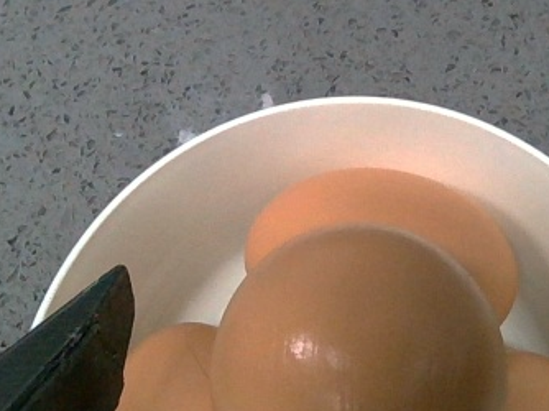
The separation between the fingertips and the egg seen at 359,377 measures 1 in.
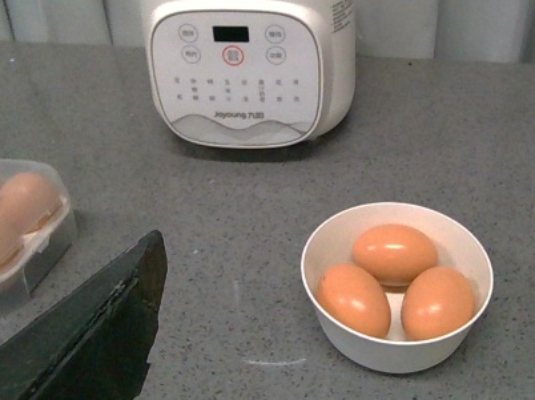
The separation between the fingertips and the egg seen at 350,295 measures 9 in.
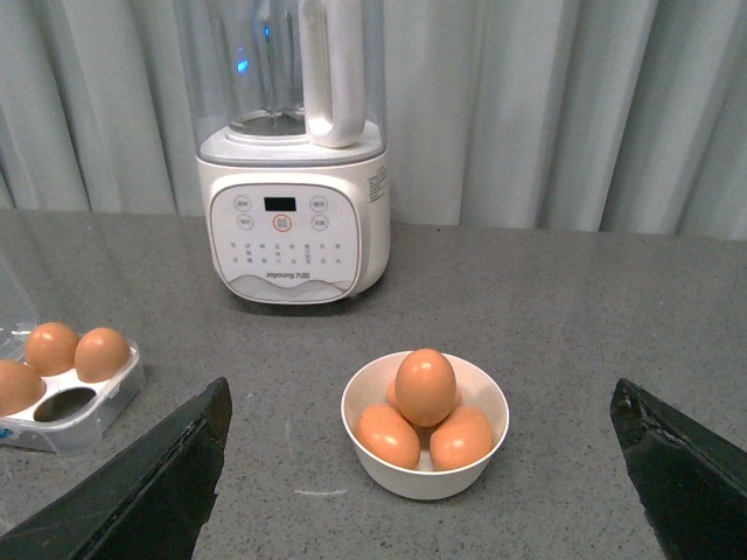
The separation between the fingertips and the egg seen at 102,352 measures 14 in.
